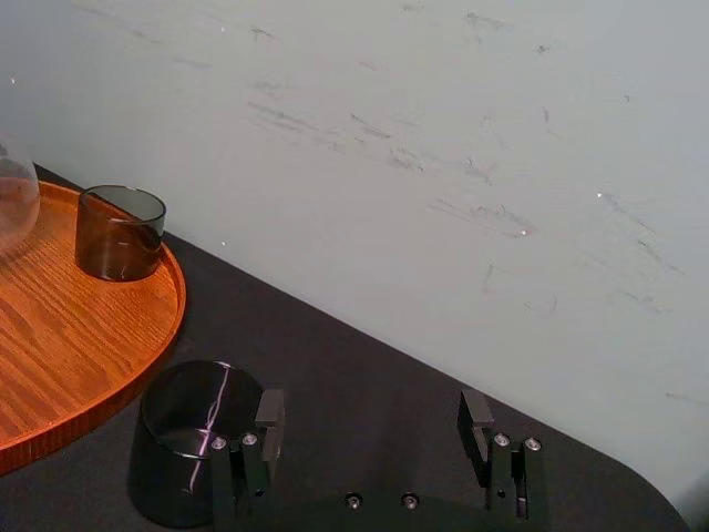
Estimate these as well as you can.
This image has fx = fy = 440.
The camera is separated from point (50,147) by 496mm.
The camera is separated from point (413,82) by 360mm.
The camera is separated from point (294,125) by 402mm.
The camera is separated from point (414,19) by 345mm.
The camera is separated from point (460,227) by 389mm.
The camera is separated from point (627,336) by 378mm.
